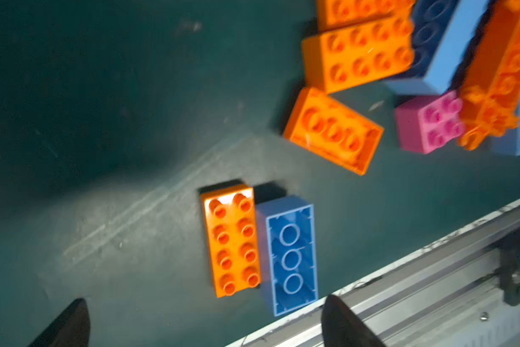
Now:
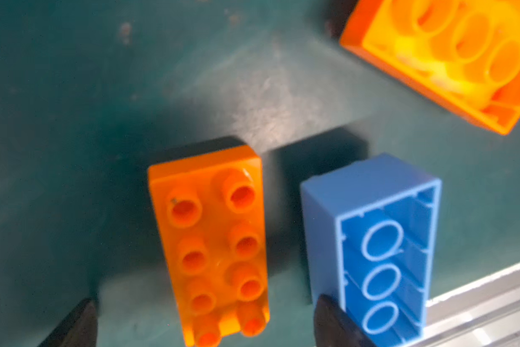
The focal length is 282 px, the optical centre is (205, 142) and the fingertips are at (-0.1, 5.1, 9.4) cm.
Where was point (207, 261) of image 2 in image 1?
[230, 240]
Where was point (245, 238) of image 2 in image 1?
[247, 227]
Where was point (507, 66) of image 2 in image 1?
[356, 144]
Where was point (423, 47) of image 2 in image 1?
[318, 137]
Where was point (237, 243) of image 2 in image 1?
[244, 230]
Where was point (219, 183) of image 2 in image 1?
[234, 199]
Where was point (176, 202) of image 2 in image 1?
[216, 208]
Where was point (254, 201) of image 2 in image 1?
[250, 208]
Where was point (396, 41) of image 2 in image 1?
[306, 136]
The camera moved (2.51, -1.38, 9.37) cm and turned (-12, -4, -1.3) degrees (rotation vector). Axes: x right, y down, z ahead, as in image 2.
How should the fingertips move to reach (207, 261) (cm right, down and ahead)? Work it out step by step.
Match in image 1: (230, 240)
Lens distortion: small
With the camera's turn undone = (230, 240) rotated by (12, 4, 1.3) degrees = (247, 179)
Parallax in y = 179 - 261 = -82 px
Pixels from centre = 179 - 142 = 37 px
Depth = (focal length · move down - pixels from centre · move ahead) / parallax = (282 · (-1.38) - 37 · 9.37) / (-82) = (-389.16 - 346.69) / (-82) = -735.85 / (-82) = 9.0 cm
Right of the camera ≈ 0.1 cm
Down from the camera ≈ 3.5 cm
From the fingertips = (right, down, depth) - fingertips = (0.1, 3.5, 9.0) - (-0.1, 5.1, 9.4) = (0.2, -1.6, -0.4) cm
Is that point where the fingertips would close? maybe
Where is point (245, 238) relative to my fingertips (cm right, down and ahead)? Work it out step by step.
Match in image 1: (247, 227)
Lens distortion: small
With the camera's turn undone = (247, 227) rotated by (12, 4, 1.3) degrees = (264, 167)
Parallax in y = 167 - 238 = -71 px
Pixels from centre = 167 - 142 = 25 px
Depth = (focal length · move down - pixels from centre · move ahead) / parallax = (282 · (-1.38) - 25 · 9.37) / (-71) = (-389.16 - 234.25) / (-71) = -623.41 / (-71) = 8.8 cm
Right of the camera ≈ 1.2 cm
Down from the camera ≈ 2.7 cm
From the fingertips = (right, down, depth) - fingertips = (1.2, 2.7, 8.8) - (-0.1, 5.1, 9.4) = (1.3, -2.4, -0.6) cm
Is that point where the fingertips would close? no
